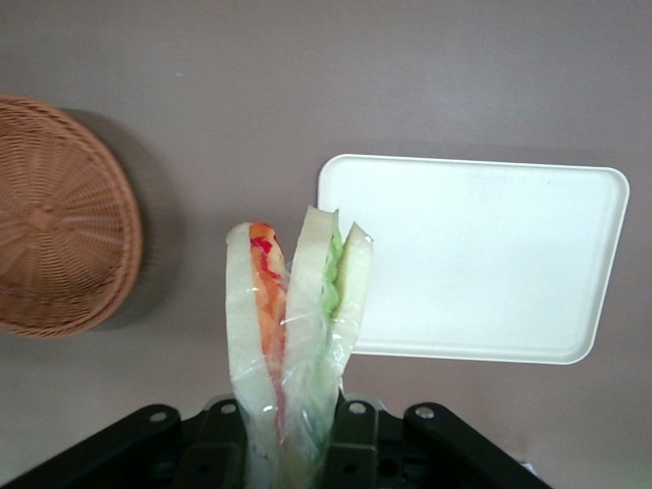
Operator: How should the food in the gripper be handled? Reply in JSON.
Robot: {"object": "wrapped sandwich", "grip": "gentle", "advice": "Hold it lightly so the soft bread and filling aren't crushed, and lower it slowly before letting go."}
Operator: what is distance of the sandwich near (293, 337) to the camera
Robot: 12.9cm
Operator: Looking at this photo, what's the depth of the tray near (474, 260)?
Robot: 51.0cm
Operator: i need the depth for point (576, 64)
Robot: 45.1cm
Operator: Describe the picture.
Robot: A black gripper holds a sandwich in clear wrapping above a grey surface, with a round brown wicker basket on the left and a white rectangular tray on the right.
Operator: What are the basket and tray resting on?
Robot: A plain grey surface
